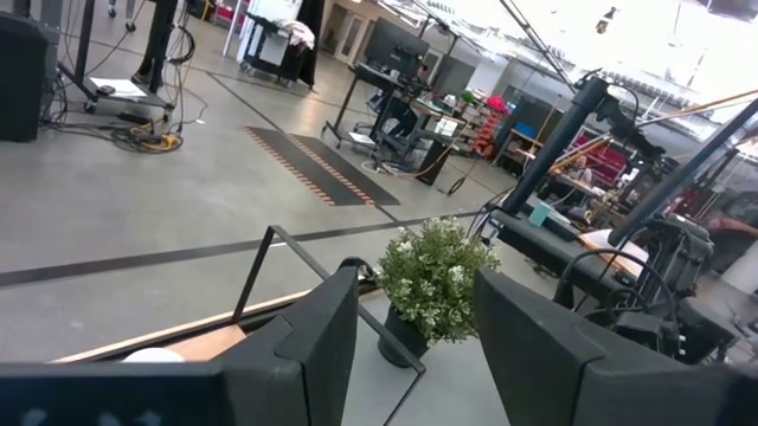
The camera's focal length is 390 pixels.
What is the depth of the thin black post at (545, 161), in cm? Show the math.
True span: about 37.8 cm
Opposite edges: (510, 215), (601, 79)
Span in pixels = sqrt((601 - 510)^2 + (215 - 79)^2) = 164 px
Distance from the camera = focal length * true span / span in pixels = 390 * 37.8 / 164 = 89.9 cm
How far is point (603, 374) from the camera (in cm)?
5.4
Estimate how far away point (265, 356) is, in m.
0.06
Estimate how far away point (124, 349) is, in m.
0.37
